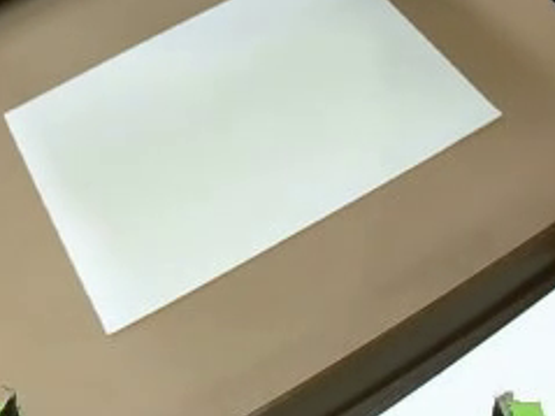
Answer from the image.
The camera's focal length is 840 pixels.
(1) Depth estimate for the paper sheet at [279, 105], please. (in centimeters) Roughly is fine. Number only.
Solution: 58
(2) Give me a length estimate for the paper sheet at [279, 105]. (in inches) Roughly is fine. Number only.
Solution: 12
